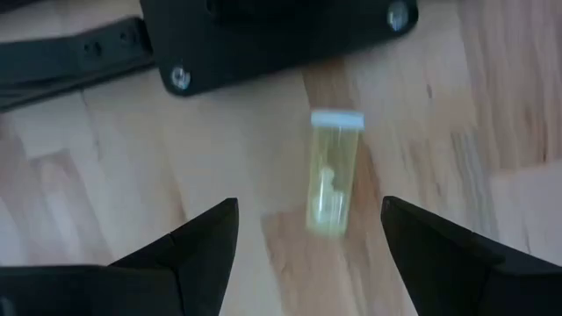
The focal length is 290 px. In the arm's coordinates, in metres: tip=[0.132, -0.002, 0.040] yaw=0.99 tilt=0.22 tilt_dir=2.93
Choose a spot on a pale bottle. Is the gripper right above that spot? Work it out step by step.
Pale bottle: at (334, 172)
Going straight down, the gripper lands at: (309, 180)
Offset right in the picture: about 0.013 m
Offset up in the picture: about 0.005 m
Picture right, in the arm's axes = (cos(yaw), sin(yaw)) = (cos(0.99), sin(0.99)) = (0.549, 0.836)
Picture up, in the arm's axes = (-sin(yaw), cos(yaw)) = (-0.836, 0.549)
Move = offset right * picture right + offset up * picture up = 0.013 * (0.549, 0.836) + 0.005 * (-0.836, 0.549) = (0.003, 0.014) m
Target = tip + move = (0.132, -0.002) + (0.003, 0.014) = (0.135, 0.012) m
Distance to move = sqrt(0.003^2 + 0.014^2) = 0.014 m
Lined up (within 0.02 m)? 0.014 < 0.02, so yes
